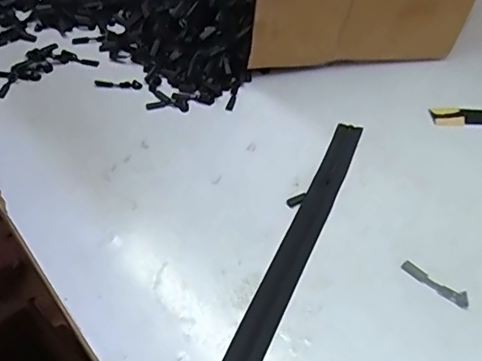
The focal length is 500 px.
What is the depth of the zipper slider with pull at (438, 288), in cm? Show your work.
Opposite edges: (402, 263), (468, 303)
Physical span ≈ 7.2 cm
Apparent span = √((468 − 402)² + (303 − 263)²) = 77 px
Depth = focal length × physical span ÷ apparent span = 500 × 7.2 ÷ 77 = 46.8 cm
